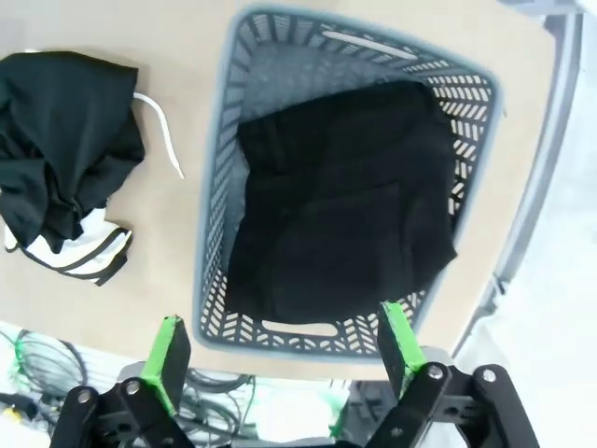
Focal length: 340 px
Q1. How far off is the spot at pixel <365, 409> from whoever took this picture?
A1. around 1772 mm

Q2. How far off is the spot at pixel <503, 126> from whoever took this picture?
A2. around 364 mm

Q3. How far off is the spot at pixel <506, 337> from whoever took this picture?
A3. around 1433 mm

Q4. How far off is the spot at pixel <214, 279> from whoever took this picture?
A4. around 360 mm

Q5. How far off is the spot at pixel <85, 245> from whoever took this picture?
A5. around 347 mm

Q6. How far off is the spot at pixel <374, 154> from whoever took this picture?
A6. around 290 mm

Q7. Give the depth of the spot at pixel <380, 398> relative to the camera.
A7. around 1662 mm

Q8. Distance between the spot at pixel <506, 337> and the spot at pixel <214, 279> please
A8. around 1641 mm

